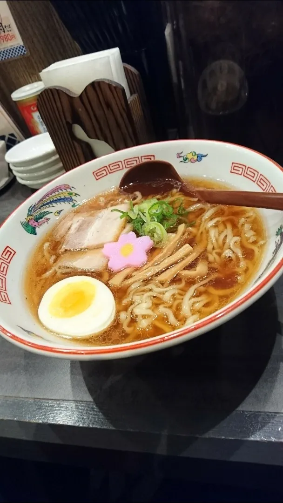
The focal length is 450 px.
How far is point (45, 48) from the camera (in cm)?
60.6
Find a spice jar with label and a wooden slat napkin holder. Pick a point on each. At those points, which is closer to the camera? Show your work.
Spice jar with label: at (30, 106), depth ≈ 60.3 cm
Wooden slat napkin holder: at (96, 118), depth ≈ 49.7 cm
Comparison: 49.7 < 60.3
Answer: wooden slat napkin holder
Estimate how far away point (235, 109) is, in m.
0.44
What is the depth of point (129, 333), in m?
0.35
